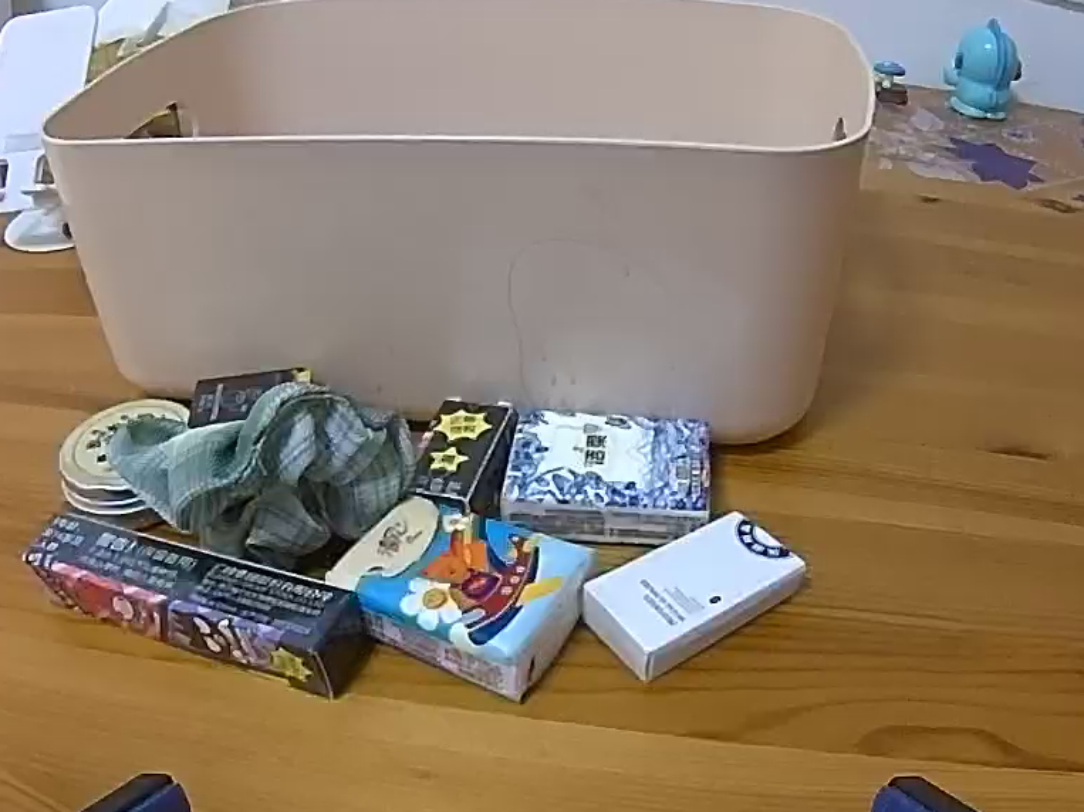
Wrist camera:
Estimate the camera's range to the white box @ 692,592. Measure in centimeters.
Roughly 29.9 centimeters from the viewpoint.
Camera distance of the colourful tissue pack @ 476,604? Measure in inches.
I'd estimate 11.3 inches.
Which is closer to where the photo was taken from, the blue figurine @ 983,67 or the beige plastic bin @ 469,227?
It's the beige plastic bin.
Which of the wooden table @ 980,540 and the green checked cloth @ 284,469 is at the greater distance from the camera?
It would be the wooden table.
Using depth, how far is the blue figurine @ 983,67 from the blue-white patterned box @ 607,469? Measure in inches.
Best guess: 20.1 inches.
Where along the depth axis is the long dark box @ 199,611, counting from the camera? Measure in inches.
Its depth is about 11.3 inches.
